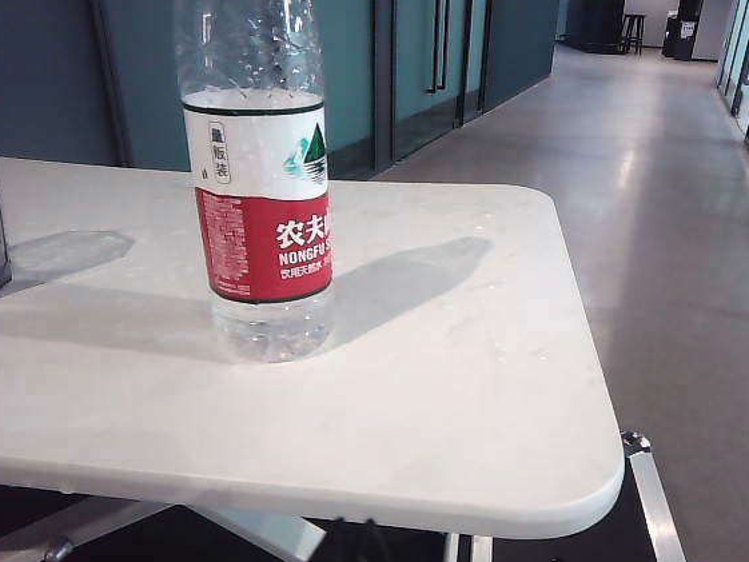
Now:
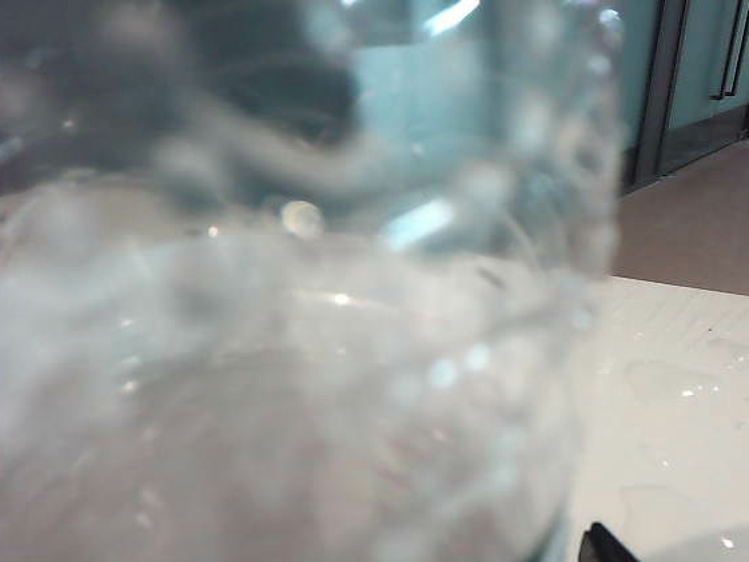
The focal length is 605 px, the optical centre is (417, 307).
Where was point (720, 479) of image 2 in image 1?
[406, 241]
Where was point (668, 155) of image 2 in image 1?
[399, 143]
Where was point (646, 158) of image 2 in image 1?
[382, 146]
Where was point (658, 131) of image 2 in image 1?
[388, 121]
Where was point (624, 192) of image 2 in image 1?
[368, 177]
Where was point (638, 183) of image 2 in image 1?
[378, 168]
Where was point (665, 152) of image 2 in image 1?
[397, 141]
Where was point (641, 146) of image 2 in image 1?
[375, 135]
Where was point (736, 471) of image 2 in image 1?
[413, 238]
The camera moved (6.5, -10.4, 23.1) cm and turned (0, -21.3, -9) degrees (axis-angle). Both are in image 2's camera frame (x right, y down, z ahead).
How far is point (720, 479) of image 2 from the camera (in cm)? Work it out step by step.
Same point in image 1: (406, 241)
Lens distortion: small
Without the rotation = (406, 241) rotated by (0, 21.3, 9) degrees = (651, 254)
Shift in y = 254 - 479 = -225 px
Pixels from centre = 254 - 307 = -53 px
Depth = (focal length * move down - pixels from centre * move ahead) / shift = (605 * (-10.4) - (-53) * 23.1) / (-225) = (-6292 - (-1224.3)) / (-225) = -5067.7 / (-225) = 22.5 cm
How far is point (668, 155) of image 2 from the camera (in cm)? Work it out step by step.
Same point in image 1: (399, 143)
Lens distortion: small
Without the rotation = (399, 143) rotated by (0, 21.3, 9) degrees = (660, 149)
Shift in x = 660 - 668 = -8 px, too small to triangulate
Depth ~ 355.9 cm
